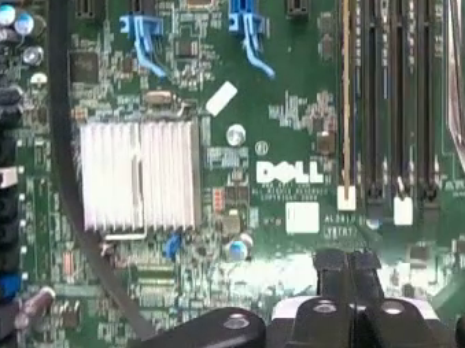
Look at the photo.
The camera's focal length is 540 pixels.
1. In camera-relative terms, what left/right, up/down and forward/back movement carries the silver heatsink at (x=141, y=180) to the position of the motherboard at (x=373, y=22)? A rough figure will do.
9 centimetres right / 6 centimetres up / 0 centimetres back.
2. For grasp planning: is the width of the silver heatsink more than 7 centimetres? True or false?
False.
